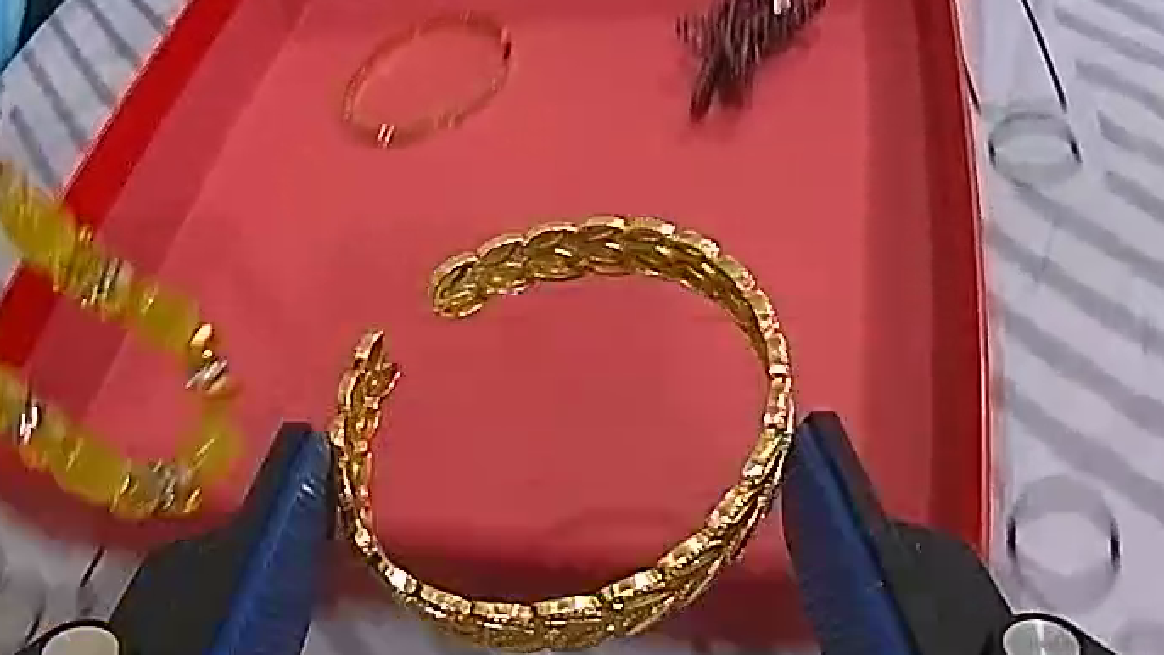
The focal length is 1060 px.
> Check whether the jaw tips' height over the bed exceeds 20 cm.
No
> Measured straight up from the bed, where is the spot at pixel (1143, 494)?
About 0.0 cm
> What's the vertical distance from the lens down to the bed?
About 21.6 cm
